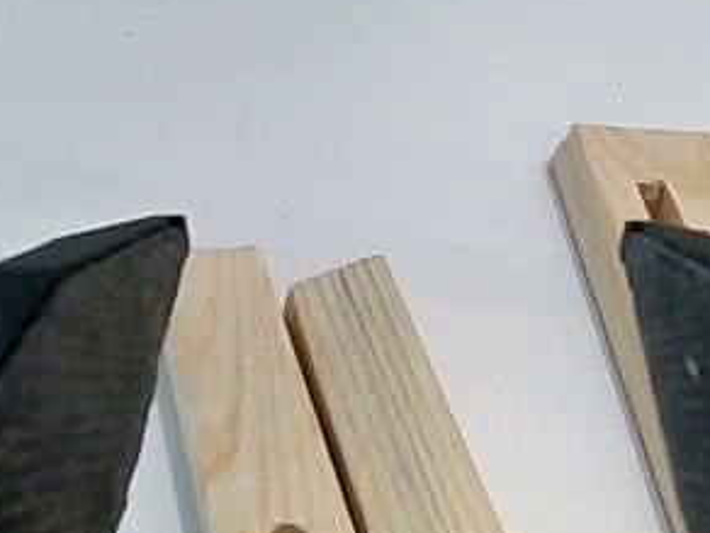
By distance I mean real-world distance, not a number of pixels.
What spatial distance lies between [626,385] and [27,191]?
0.223 m

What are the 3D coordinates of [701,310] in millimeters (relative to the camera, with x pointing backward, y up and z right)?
(-74, -4, 36)

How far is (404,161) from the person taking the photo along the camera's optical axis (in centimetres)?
30.8

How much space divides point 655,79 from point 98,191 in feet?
0.905

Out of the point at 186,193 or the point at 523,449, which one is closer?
the point at 523,449

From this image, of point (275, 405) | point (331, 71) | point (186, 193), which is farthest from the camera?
point (331, 71)

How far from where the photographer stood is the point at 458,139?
1.052ft

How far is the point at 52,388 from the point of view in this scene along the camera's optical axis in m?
0.071

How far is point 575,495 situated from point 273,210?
0.476 feet

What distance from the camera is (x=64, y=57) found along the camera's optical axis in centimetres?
32.0

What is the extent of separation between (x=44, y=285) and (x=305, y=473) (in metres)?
0.133

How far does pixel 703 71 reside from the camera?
380 mm

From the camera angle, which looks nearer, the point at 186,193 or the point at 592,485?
the point at 592,485

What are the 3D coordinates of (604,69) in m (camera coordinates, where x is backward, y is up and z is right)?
(-0.369, 0.103, 0.130)

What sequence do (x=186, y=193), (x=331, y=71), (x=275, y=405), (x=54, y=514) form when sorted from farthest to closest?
(x=331, y=71)
(x=186, y=193)
(x=275, y=405)
(x=54, y=514)

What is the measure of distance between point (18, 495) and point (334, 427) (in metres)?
0.141

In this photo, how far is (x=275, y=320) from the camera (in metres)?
0.227

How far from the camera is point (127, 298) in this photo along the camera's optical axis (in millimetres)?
85

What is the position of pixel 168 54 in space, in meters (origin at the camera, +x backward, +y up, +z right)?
(-0.330, 0.095, -0.083)

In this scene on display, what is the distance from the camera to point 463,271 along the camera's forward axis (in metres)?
0.275

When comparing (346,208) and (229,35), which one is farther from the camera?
(229,35)

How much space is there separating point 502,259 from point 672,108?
14.8 centimetres

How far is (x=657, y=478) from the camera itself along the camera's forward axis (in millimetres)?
232
